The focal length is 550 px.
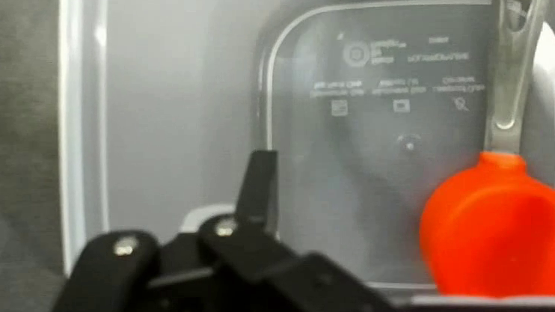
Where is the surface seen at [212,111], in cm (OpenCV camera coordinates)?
(-2.6, -1.8, 22.6)

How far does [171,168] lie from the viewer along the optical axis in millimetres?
230

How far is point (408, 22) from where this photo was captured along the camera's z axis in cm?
20.7

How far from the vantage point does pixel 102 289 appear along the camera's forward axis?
0.321 feet

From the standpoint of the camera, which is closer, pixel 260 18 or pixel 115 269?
pixel 115 269

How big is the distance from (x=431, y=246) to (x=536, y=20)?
0.303 feet

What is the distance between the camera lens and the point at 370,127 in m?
0.214

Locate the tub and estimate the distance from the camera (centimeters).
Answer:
[160,22], 22.3 centimeters

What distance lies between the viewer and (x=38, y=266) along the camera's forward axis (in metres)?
0.249

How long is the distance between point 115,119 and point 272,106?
0.064m

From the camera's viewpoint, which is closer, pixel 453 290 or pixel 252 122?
pixel 453 290

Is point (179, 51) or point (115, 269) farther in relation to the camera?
point (179, 51)

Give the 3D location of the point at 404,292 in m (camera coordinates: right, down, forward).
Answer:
(0.050, 0.053, 0.217)

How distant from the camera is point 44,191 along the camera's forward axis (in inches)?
9.65

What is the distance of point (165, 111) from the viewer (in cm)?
22.7

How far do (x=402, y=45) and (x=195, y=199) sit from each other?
0.343 feet

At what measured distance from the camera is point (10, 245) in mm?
251

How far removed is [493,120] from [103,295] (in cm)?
15.6
